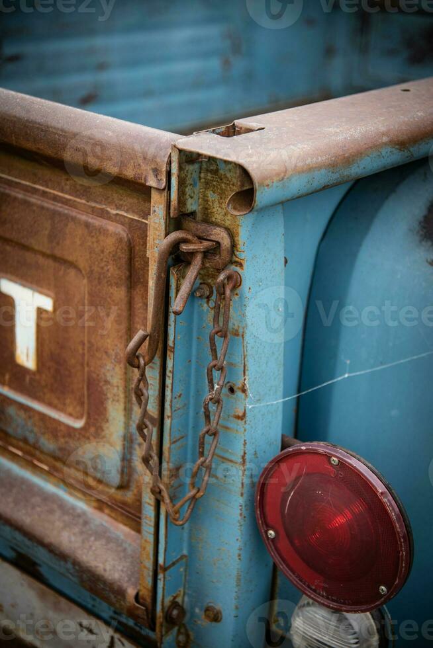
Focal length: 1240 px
Operator: Is distance camera to the rusty chain at (212, 369) smaller than 80 inches? Answer yes or no.
Robot: Yes
Operator: How far does the spot at pixel (187, 426) lie from the point of view of this shot? (Unit: inches) No need to be exact. Reply in plain English.
Robot: 39 inches or so.
Operator: What is the distance between the camera and the rusty bracket at (212, 237)? (Unit: inches) No need to be exact. Reply in plain English.
Robot: The depth is 36 inches.
Operator: How far apart, point to point, are the rusty bracket at (212, 237) and the rusty chain at (212, 369)? (Unit: inches) No need to be exact. Reply in plain English.
Robot: roughly 4 inches
Operator: Tell me if the spot at pixel (248, 541) is beyond 90 inches from the camera. Answer yes or no.
Robot: No
Operator: Give the depth of the spot at pixel (365, 426) relative to the camera. (Unit: inches) No need to be exact. Reply in plain English.
Robot: It's about 41 inches away.
